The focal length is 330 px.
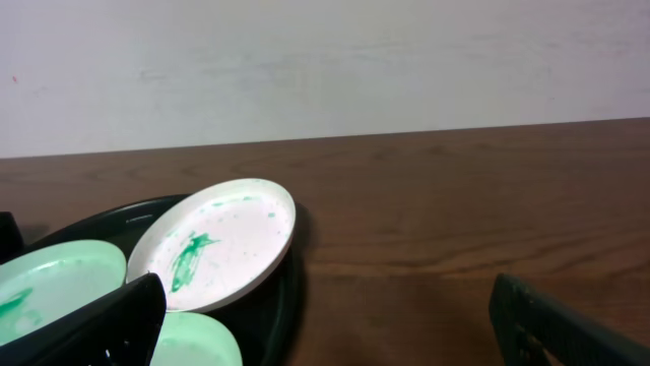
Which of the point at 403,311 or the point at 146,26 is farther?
the point at 146,26

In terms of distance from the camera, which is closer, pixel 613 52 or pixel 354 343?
pixel 354 343

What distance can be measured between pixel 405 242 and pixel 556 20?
1.374ft

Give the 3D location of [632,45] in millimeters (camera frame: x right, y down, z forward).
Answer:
(461, -203, 487)

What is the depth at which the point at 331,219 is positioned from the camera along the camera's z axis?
40.6 cm

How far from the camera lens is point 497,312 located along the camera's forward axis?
9.3 centimetres

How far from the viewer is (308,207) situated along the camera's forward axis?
0.432m

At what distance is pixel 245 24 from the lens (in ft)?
1.715

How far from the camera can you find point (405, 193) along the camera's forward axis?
0.432 metres

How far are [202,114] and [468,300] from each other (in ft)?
1.729

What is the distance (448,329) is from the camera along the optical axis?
0.852 feet

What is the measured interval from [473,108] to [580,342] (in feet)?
1.848

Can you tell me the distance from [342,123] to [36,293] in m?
0.478

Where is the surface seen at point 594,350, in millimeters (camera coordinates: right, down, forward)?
(51, 32, 61)

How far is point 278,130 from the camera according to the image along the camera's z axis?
615mm

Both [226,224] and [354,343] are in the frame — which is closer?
[354,343]

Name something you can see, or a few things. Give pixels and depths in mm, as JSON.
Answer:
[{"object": "back plate", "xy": [219, 244], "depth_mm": 355}]

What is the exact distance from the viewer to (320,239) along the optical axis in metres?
0.376
